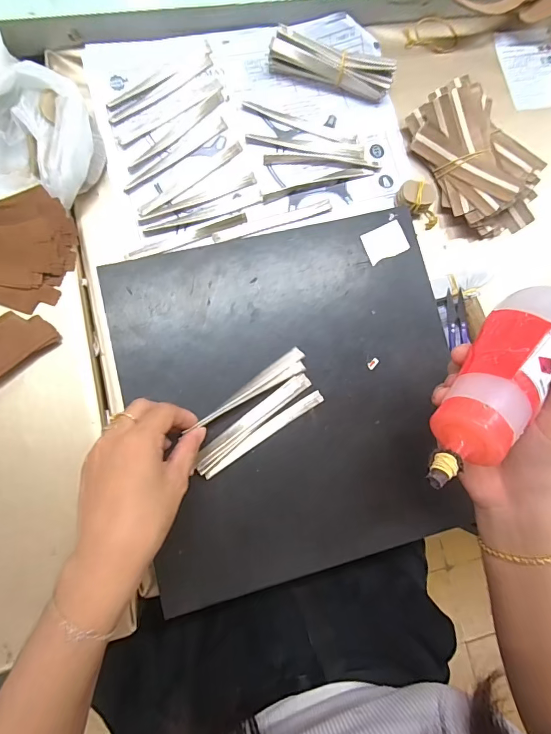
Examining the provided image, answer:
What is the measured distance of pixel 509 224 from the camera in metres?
0.41

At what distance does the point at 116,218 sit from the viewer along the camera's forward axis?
1.246 feet

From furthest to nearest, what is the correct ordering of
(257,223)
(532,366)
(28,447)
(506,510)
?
1. (257,223)
2. (28,447)
3. (506,510)
4. (532,366)

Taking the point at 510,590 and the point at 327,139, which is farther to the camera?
the point at 327,139

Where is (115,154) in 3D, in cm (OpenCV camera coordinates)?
(-15.4, -20.5, 38.6)

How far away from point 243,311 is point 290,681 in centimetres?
31.7

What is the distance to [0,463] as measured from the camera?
0.34m

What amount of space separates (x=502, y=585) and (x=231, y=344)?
28.7 centimetres

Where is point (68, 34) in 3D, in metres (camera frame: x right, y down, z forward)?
(-0.199, -0.321, 0.386)

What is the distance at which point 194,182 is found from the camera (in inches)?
15.51

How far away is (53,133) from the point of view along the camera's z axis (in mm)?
341

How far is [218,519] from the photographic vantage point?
1.109ft

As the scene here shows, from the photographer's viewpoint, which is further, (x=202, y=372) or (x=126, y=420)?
(x=202, y=372)

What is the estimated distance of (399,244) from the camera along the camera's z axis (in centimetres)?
38.5

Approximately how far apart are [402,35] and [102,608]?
59.8 centimetres

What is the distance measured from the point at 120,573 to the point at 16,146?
374mm

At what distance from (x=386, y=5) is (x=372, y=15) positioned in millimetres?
16

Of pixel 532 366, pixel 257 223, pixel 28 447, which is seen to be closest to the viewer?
pixel 532 366

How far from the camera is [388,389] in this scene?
36.9 centimetres

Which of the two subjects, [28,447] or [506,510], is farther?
[28,447]

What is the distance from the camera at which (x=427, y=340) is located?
1.244ft

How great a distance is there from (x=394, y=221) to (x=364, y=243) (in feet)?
0.12

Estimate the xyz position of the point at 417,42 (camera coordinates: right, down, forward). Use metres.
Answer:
(0.157, -0.359, 0.443)
